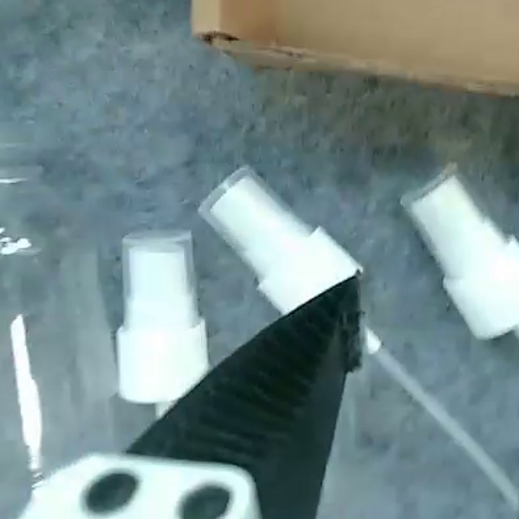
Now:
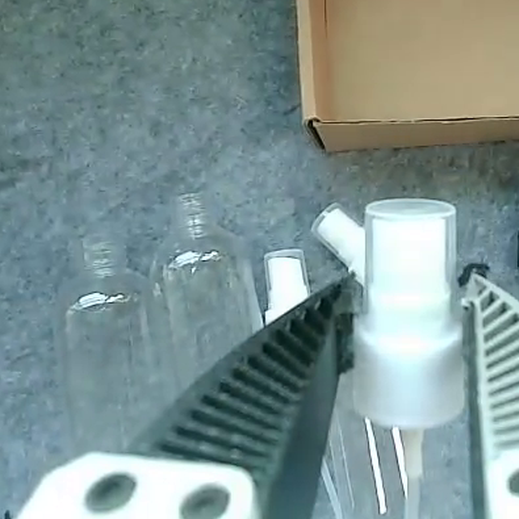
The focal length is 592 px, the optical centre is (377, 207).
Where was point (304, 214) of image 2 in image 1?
[204, 166]
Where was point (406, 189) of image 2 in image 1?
[380, 153]
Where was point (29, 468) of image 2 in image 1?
out of view
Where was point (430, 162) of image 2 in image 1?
[428, 113]
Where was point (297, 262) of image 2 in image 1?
[180, 255]
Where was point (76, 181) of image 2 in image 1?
out of view
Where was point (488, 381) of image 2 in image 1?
on the gripper
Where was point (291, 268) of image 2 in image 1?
[167, 268]
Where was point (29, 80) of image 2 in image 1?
out of view
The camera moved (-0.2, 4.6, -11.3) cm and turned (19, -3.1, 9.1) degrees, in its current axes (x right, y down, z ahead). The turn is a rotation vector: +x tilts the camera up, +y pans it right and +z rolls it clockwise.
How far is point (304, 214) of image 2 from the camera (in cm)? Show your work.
Same point in image 1: (204, 166)
Lens distortion: small
Corrected for the turn = (204, 166) rotated by (-19, 3.1, -9.1) degrees = (244, 391)
Shift in y = 391 - 214 = 177 px
Pixels from centre = 391 - 207 = 184 px
Depth = (focal length × move down - pixels from centre × move ahead) / shift = (592 × 4.6 - 184 × (-11.3)) / 177 = (2723.2 - (-2079.2)) / 177 = 4802.4 / 177 = 27.1 cm
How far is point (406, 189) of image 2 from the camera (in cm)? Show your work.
Same point in image 1: (380, 153)
Lens distortion: small
Corrected for the turn = (380, 153) rotated by (-19, 3.1, -9.1) degrees = (420, 349)
Shift in y = 349 - 189 = 160 px
Pixels from centre = 349 - 207 = 142 px
Depth = (focal length × move down - pixels from centre × move ahead) / shift = (592 × 4.6 - 142 × (-11.3)) / 160 = (2723.2 - (-1604.6)) / 160 = 4327.8 / 160 = 27.0 cm
